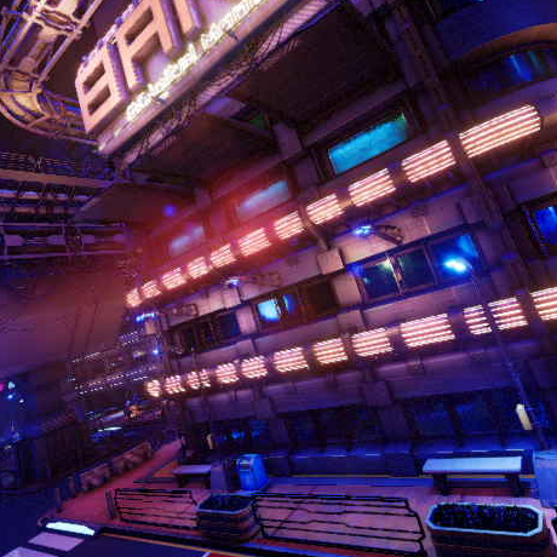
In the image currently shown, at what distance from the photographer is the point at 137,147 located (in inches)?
759

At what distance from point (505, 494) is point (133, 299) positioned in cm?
1646

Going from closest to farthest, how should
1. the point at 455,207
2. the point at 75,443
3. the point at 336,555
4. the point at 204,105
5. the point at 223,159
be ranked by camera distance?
the point at 336,555 → the point at 455,207 → the point at 223,159 → the point at 204,105 → the point at 75,443

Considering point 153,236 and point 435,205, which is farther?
point 153,236

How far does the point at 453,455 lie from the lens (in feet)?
42.3

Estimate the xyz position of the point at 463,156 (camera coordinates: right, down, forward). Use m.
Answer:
(5.14, -3.47, 10.99)

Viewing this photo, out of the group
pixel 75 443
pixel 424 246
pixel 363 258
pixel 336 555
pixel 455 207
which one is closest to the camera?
pixel 336 555

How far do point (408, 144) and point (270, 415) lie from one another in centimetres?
1153

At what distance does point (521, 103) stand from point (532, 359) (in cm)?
705

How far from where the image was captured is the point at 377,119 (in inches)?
525

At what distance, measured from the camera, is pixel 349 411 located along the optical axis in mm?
15427

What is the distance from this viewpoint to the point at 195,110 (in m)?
16.5

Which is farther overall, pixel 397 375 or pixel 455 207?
pixel 397 375

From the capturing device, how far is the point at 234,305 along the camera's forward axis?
16881 mm

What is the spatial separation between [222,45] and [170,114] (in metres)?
4.28

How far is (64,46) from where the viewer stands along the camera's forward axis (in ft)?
64.6

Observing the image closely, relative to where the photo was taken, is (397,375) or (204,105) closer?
(397,375)

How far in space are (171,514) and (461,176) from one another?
16.1 meters

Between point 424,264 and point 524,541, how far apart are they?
737 cm

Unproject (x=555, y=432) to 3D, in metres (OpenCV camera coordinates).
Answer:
(7.57, 4.16, 11.88)

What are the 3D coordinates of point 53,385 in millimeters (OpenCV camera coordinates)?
(-17420, 8150, 29736)

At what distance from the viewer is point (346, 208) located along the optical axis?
12.9 m

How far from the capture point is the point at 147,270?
1980cm
